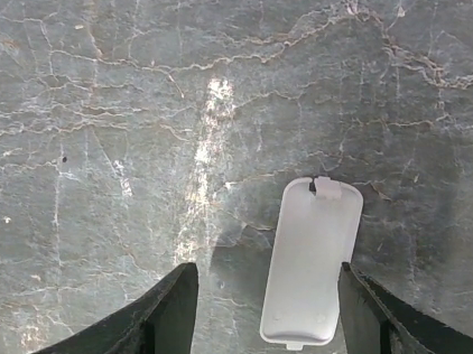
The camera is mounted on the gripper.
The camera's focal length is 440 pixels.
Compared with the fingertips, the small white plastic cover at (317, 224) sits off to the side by 2 cm right.
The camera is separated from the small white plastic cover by 15 cm.
